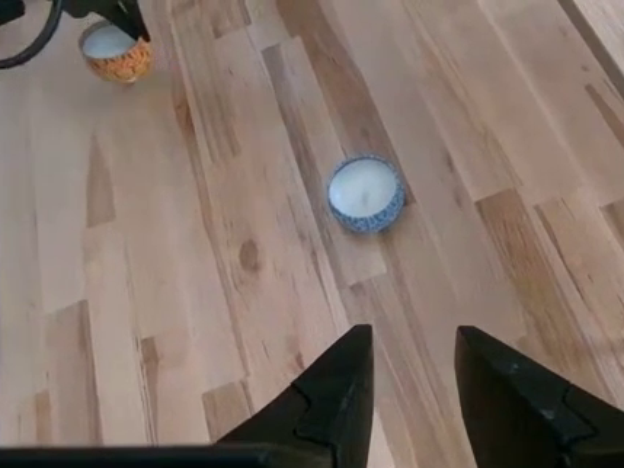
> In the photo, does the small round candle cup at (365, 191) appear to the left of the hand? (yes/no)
Yes.
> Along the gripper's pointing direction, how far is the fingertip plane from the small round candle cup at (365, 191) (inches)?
11.2 inches.
